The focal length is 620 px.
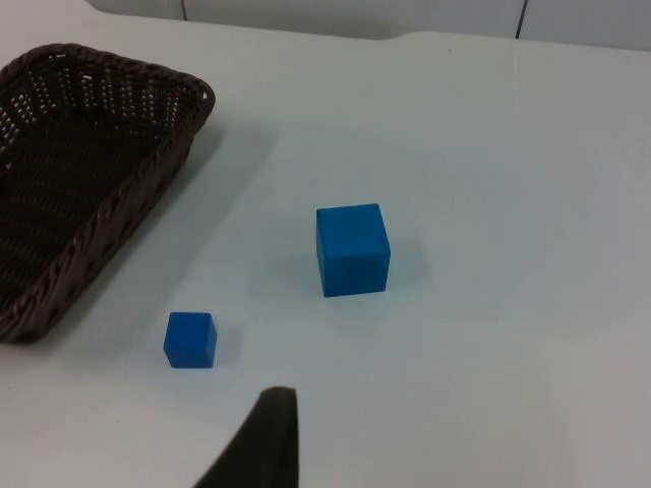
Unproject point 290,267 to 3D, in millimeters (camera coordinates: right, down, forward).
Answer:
(-28, 5, 505)

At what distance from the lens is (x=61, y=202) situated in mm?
543

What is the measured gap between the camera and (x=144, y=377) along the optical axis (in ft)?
1.447

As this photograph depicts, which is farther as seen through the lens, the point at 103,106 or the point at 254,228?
the point at 103,106

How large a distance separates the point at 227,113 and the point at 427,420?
383 mm

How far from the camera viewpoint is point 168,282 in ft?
1.630

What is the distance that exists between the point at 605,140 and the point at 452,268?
0.759 ft

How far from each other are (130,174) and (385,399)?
0.831 feet

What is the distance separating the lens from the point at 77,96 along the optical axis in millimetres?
609

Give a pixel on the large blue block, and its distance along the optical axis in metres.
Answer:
(352,249), 0.449 metres

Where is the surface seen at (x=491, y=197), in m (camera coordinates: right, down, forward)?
(0.149, -0.058, 0.555)

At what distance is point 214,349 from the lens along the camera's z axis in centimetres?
44.9

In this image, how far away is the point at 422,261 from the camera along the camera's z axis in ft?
1.665

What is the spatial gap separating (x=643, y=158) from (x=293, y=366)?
0.391 meters

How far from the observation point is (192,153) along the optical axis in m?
0.600

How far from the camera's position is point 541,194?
1.827 feet

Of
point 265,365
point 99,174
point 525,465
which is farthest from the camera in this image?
point 99,174

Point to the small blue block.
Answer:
[190, 339]

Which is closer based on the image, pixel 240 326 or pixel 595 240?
pixel 240 326
